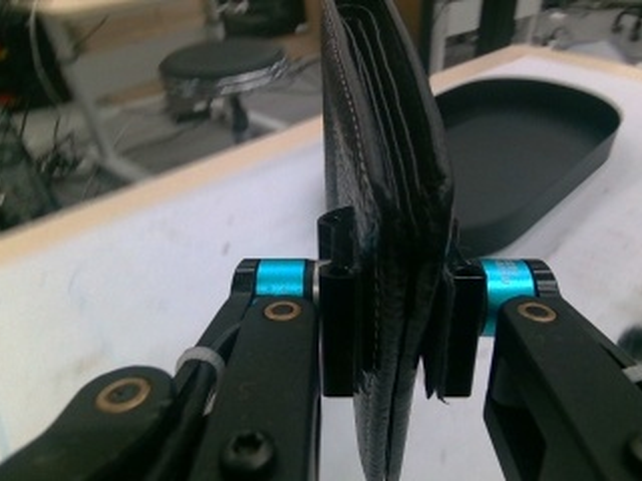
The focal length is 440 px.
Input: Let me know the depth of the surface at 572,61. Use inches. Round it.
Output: Depth: 22 in.
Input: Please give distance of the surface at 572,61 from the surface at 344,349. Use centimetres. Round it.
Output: 64 cm or so.
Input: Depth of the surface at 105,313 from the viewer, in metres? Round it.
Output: The depth is 0.27 m.
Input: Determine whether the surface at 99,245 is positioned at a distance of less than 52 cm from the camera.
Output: Yes
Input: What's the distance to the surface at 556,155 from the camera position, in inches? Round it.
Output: Approximately 15 in.
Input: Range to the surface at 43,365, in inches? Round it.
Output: The depth is 10 in.
